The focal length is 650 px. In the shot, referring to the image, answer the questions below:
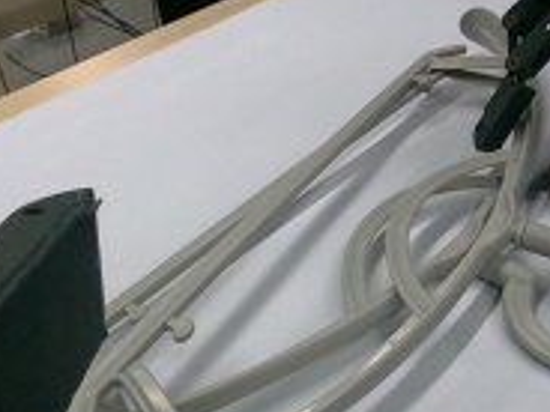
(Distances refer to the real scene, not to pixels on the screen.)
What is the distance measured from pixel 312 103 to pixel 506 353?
9.42 inches

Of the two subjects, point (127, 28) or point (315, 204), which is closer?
point (315, 204)

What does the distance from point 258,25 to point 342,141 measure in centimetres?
26.5

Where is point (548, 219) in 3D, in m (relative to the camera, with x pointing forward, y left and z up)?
(0.313, -0.132, -0.006)

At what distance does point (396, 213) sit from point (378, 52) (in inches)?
9.27

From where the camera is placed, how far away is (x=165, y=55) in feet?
1.81

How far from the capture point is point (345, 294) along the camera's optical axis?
0.908ft

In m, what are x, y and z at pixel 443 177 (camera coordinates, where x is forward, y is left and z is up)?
(0.320, -0.084, 0.014)

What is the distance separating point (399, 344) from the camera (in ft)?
0.79

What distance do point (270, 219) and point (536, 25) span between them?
16.5 centimetres

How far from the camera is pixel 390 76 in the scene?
464 millimetres

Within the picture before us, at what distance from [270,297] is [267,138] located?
145 mm

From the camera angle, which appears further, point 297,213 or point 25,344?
point 297,213

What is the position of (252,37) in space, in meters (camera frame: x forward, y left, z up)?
(0.558, 0.019, 0.147)

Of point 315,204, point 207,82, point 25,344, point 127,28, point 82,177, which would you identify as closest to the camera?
point 25,344

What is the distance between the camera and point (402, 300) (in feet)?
0.86

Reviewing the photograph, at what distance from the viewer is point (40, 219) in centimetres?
8.7

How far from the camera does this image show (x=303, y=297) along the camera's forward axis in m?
0.29

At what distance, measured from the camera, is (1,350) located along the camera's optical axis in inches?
2.73

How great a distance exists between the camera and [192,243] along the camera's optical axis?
312 mm

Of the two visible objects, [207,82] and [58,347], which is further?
[207,82]

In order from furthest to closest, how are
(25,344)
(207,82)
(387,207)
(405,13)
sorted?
1. (405,13)
2. (207,82)
3. (387,207)
4. (25,344)

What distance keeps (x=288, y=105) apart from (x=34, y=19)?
1517 mm
